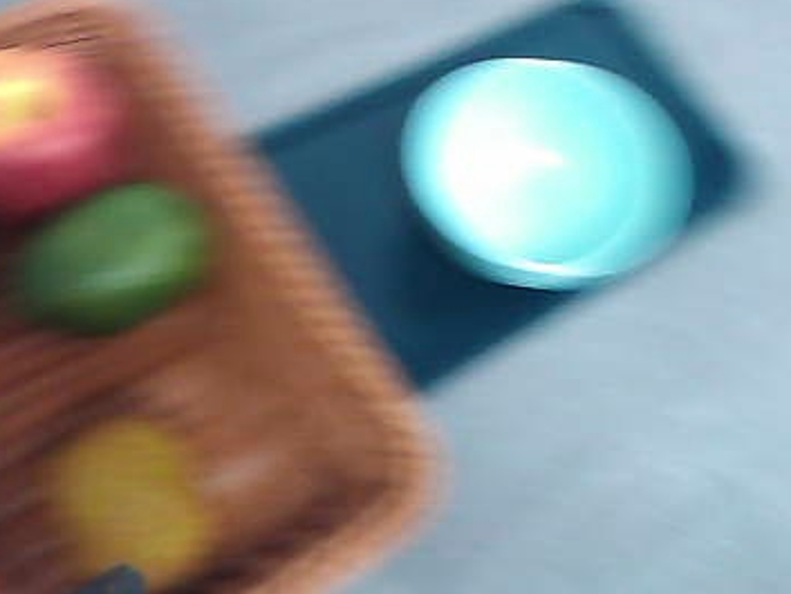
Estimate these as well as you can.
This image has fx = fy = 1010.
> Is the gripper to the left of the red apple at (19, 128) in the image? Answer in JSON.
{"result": false}
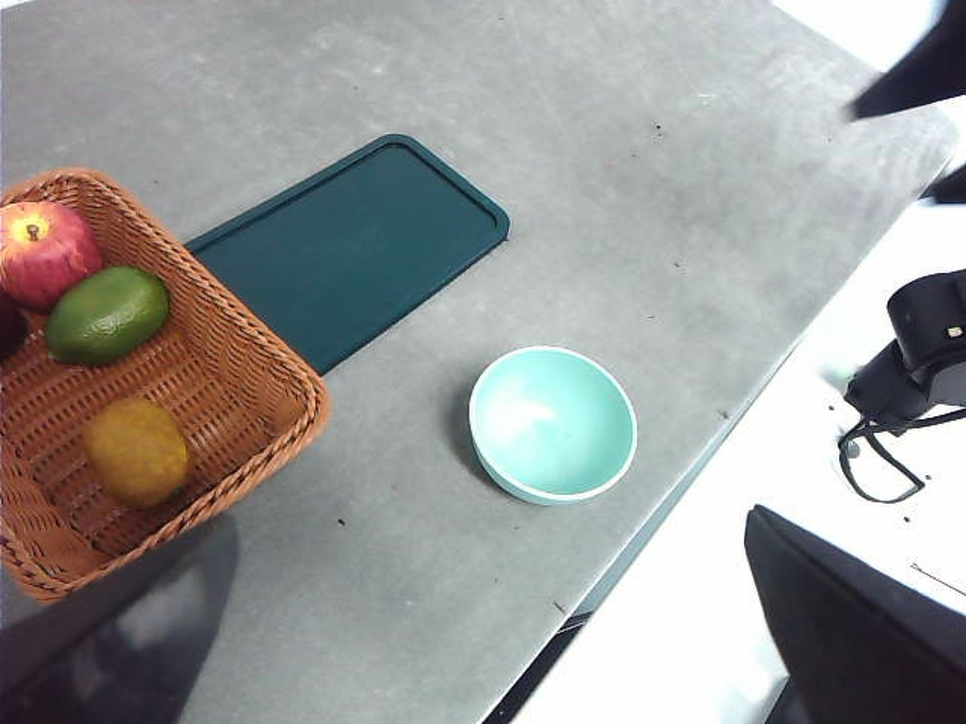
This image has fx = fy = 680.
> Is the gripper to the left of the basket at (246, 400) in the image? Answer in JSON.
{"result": false}
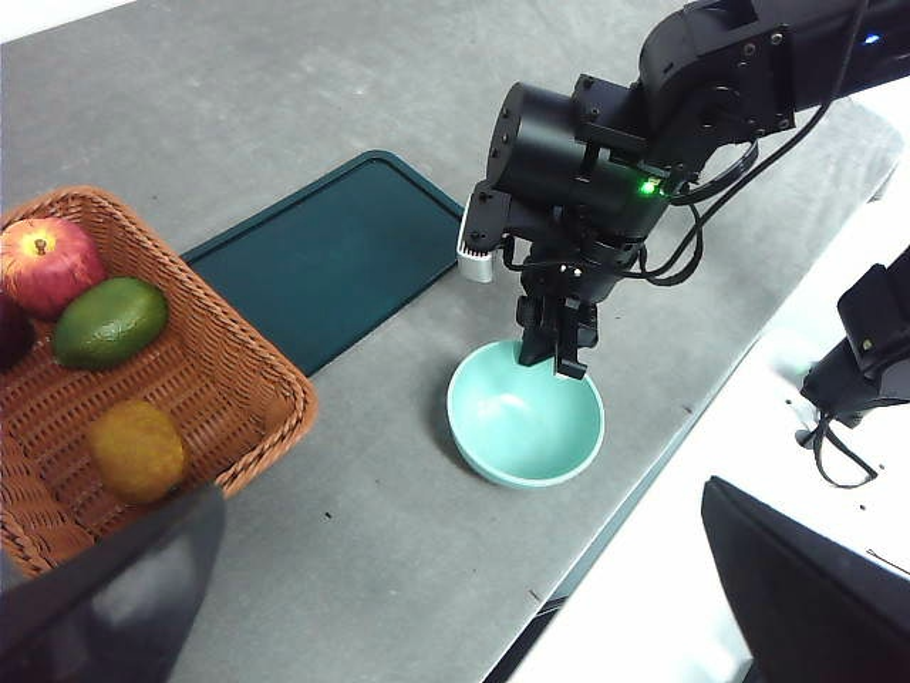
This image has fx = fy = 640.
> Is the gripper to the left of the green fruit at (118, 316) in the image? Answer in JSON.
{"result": false}
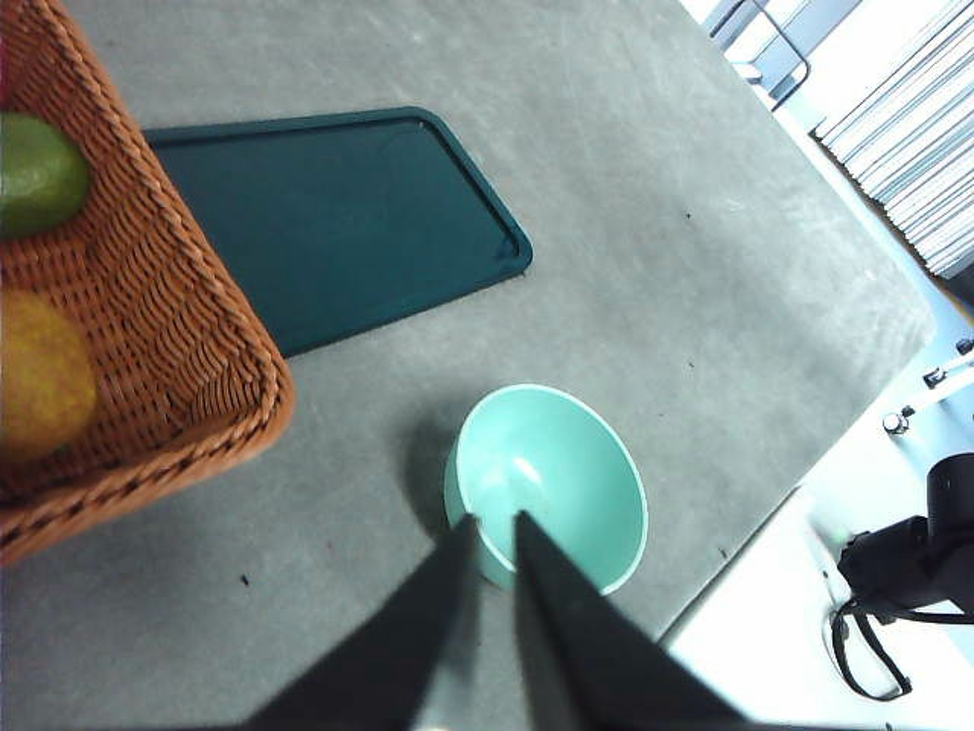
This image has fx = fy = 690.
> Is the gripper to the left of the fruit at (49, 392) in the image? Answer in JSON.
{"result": false}
